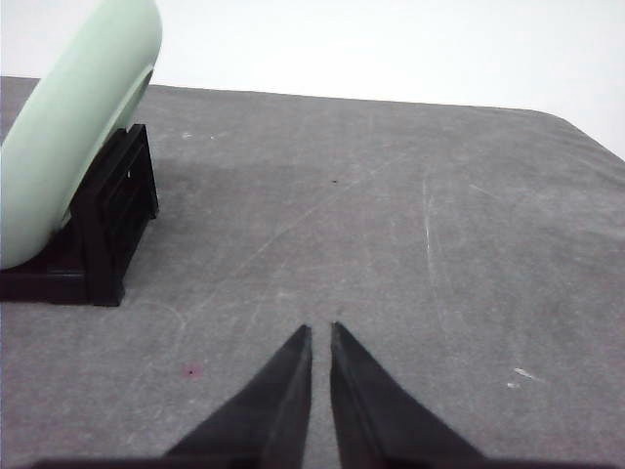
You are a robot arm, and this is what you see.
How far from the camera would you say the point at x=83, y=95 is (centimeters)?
Roughly 20.4 centimeters.

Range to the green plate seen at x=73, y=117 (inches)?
Roughly 8.0 inches.

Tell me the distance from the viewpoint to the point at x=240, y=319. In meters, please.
Roughly 0.282 meters.

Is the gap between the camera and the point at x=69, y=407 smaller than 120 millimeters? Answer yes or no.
No.

